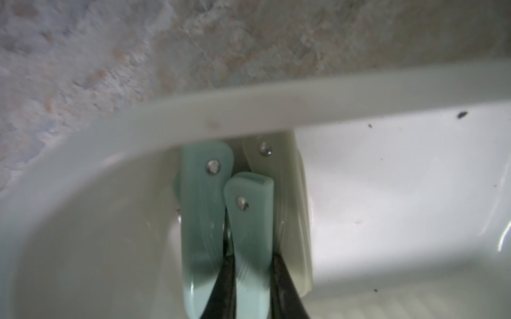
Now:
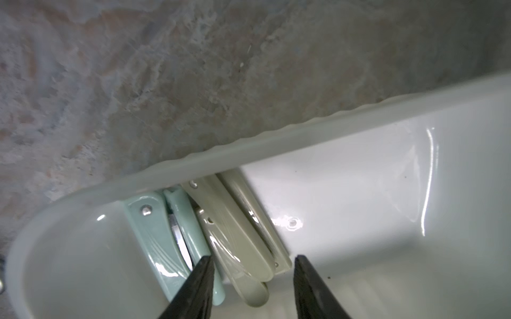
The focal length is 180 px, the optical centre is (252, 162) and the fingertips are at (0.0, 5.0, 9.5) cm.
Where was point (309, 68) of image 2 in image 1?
[437, 22]
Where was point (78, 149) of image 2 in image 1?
[99, 76]
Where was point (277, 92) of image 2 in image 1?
[388, 49]
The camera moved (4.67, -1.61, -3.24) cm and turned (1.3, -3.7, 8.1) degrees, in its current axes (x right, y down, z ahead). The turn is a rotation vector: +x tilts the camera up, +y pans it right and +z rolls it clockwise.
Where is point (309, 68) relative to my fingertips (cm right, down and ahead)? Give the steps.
Match in image 1: (437, 22)
Lens distortion: small
Without the rotation = (437, 22) rotated by (-1.3, 3.7, -8.1) degrees = (435, -7)
Shift in x = 435 − 309 = 126 px
Pixels from centre = 435 − 252 = 183 px
Depth = (focal length × move right − pixels from centre × move ahead) ÷ shift = (180 × 4.67 − 183 × (-3.24)) ÷ 126 = (840.6 − (-592.92)) ÷ 126 = 1433.52 ÷ 126 = 11.4 cm
Right of the camera ≈ 3.6 cm
Down from the camera ≈ -5.6 cm
From the fingertips = (right, down, depth) − fingertips = (3.6, -5.6, 11.4) − (0.0, 5.0, 9.5) = (3.6, -10.6, 1.9) cm
Would the fingertips close on that exact spot? no
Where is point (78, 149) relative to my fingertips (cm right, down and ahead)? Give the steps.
Match in image 1: (99, 76)
Lens distortion: small
Without the rotation = (99, 76) rotated by (-1.3, 3.7, -8.1) degrees = (110, 105)
Shift in y = 105 − 149 = -44 px
Pixels from centre = 105 − 162 = -57 px
Depth = (focal length × move down − pixels from centre × move ahead) ÷ shift = (180 × (-1.61) − (-57) × (-3.24)) ÷ (-44) = (-289.8 − 184.68) ÷ (-44) = -474.48 ÷ (-44) = 10.8 cm
Right of the camera = (x − centre x) × depth ÷ focal length = (78 − 252) × 10.8 ÷ 180 = -10.4 cm
Down from the camera = (y − centre y) × depth ÷ focal length = (149 − 162) × 10.8 ÷ 180 = -0.8 cm
From the fingertips = (right, down, depth) − fingertips = (-10.4, -0.8, 10.8) − (0.0, 5.0, 9.5) = (-10.4, -5.8, 1.3) cm
Would the fingertips close on that exact spot? no
